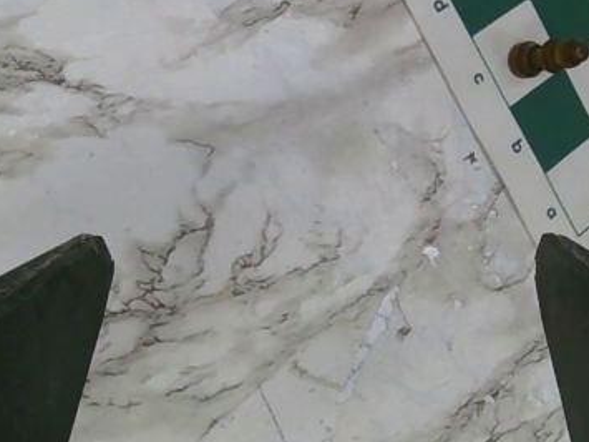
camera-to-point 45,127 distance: 0.27 metres.
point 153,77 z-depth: 0.28 metres.
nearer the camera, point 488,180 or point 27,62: Point 27,62.
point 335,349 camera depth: 0.31 metres.
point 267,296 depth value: 0.30 metres.
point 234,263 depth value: 0.30 metres.
